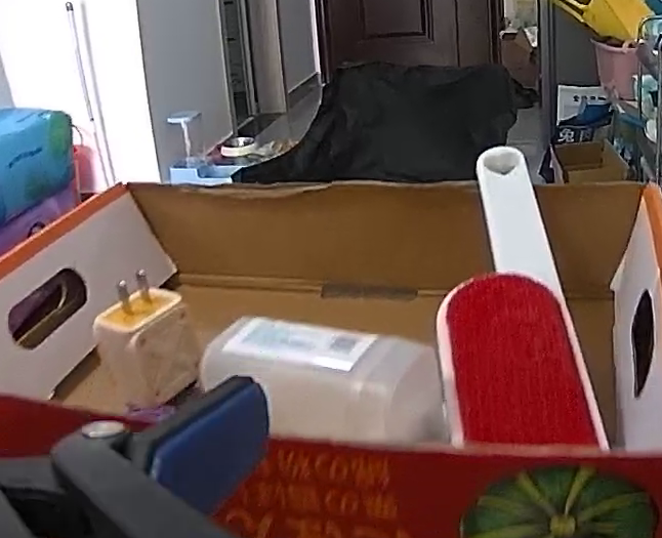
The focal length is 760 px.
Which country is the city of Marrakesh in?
Marrakesh is in Morocco.
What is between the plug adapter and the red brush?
A translucent plastic bottle with a label lies between them.
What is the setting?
It looks like a room in a home, with a door in the background.
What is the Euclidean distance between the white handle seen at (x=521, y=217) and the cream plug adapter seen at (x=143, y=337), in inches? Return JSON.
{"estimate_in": 7.2}
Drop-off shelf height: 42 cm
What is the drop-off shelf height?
The drop-off shelf height is 42 cm.
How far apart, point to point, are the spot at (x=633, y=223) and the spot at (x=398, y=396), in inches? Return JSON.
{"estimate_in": 7.9}
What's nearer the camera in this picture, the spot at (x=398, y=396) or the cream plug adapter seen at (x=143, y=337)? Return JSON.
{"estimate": "spot at (x=398, y=396)"}
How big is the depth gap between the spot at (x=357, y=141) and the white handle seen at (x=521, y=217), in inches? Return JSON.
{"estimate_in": 54.0}
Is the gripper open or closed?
I can't tell, because only one of its fingers is clearly in view.
